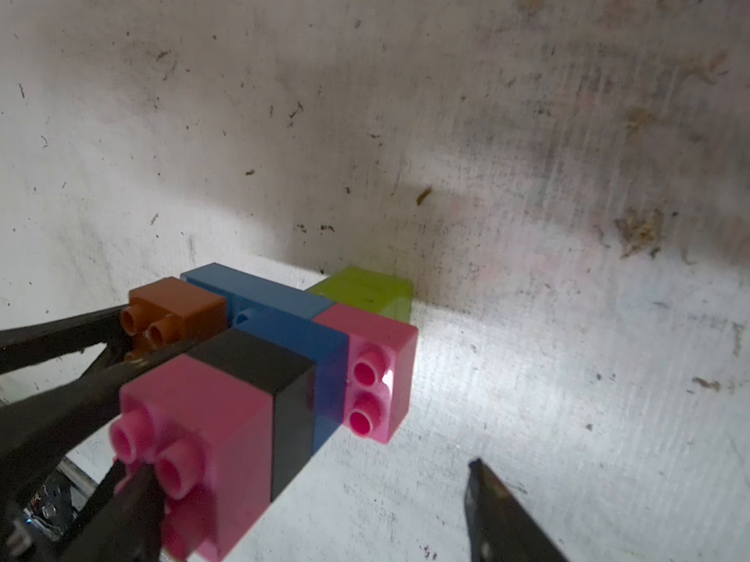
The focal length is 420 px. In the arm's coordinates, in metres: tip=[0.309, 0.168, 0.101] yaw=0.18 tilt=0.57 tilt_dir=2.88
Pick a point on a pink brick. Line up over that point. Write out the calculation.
Pink brick: pixel (205, 445)
Spot straight below the gripper: (389, 395)
Offset right in the picture ≈ -0.021 m
Offset up in the picture ≈ 0.012 m, after correcting for the viewing angle (in raw pixels, the point is below the landing spot)
Picture right, in the arm's axes = (cos(yaw), sin(yaw)) = (cos(0.18), sin(0.18)) = (0.984, 0.179)
Picture up, in the arm's axes = (-sin(yaw), cos(yaw)) = (-0.179, 0.984)
Move = offset right × picture right + offset up × picture up = -0.021 × (0.984, 0.179) + 0.012 × (-0.179, 0.984) = (-0.023, 0.008) m
New position = tip + move = (0.309, 0.168) + (-0.023, 0.008) = (0.286, 0.176) m
Length of the move = √((-0.023)² + 0.008²) = 0.024 m
Lined up before moving (within 0.02 m)? 0.024 ≥ 0.02, so no
